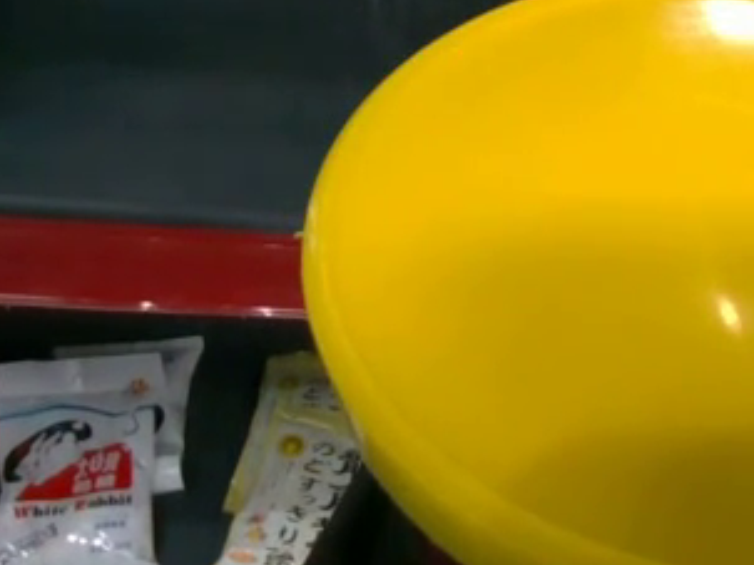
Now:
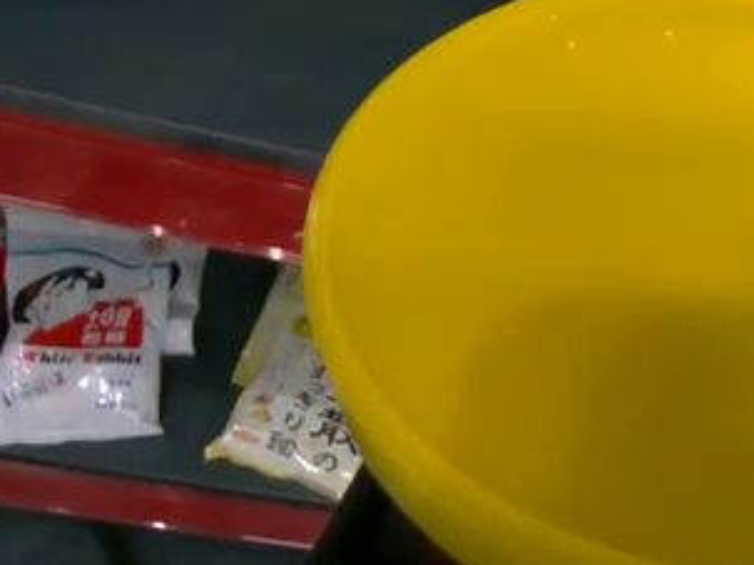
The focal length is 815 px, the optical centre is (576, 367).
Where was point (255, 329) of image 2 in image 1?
[241, 457]
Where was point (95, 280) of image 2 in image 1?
[82, 431]
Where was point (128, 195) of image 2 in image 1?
[117, 279]
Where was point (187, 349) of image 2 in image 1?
[177, 485]
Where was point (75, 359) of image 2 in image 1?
[67, 509]
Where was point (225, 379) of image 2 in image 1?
[216, 509]
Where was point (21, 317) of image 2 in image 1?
[12, 476]
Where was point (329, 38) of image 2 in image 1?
[277, 130]
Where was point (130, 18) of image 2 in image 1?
[100, 136]
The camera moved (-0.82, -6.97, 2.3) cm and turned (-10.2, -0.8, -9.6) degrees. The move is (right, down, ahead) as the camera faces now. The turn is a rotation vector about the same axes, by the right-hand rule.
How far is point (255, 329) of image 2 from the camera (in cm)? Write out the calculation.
In image 1: (241, 457)
Lens distortion: small
Without the rotation = (241, 457) rotated by (10.2, 0.8, 9.6) degrees = (255, 256)
Shift in y = 256 − 329 = -73 px
Pixels from centre = 256 − 367 = -111 px
Depth = (focal length × move down − pixels from centre × move ahead) / shift = (815 × (-6.97) − (-111) × 2.3) / (-73) = (-5680.55 − (-255.3)) / (-73) = -5425.25 / (-73) = 74.3 cm
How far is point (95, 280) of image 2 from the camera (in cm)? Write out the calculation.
In image 1: (82, 431)
Lens distortion: small
Without the rotation = (82, 431) rotated by (10.2, 0.8, 9.6) degrees = (101, 203)
Shift in y = 203 − 280 = -77 px
Pixels from centre = 203 − 367 = -164 px
Depth = (focal length × move down − pixels from centre × move ahead) / shift = (815 × (-6.97) − (-164) × 2.3) / (-77) = (-5680.55 − (-377.2)) / (-77) = -5303.35 / (-77) = 68.9 cm
